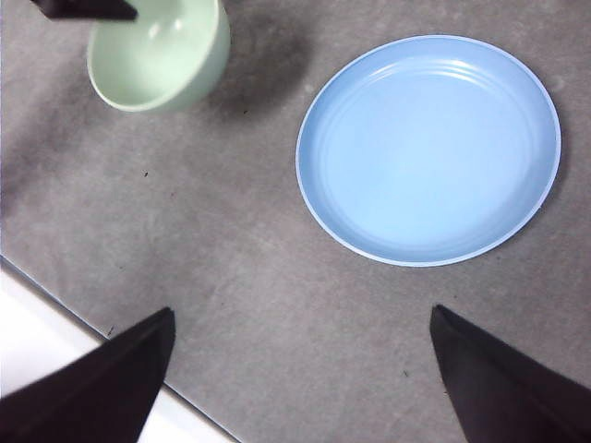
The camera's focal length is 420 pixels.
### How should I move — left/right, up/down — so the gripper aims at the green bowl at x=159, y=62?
left: 13.6 centimeters, up: 6.8 centimeters

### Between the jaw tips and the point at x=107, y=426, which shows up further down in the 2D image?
the point at x=107, y=426

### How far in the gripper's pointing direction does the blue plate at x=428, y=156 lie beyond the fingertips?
approximately 23.9 centimeters

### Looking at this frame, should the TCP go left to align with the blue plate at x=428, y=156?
no

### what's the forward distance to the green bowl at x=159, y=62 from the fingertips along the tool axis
approximately 31.9 centimeters

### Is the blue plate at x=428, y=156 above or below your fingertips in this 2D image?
above

